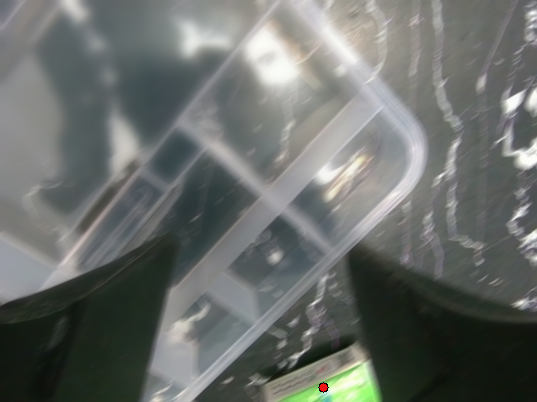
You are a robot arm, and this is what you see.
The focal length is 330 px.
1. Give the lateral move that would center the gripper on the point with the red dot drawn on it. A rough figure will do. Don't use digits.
three centimetres right
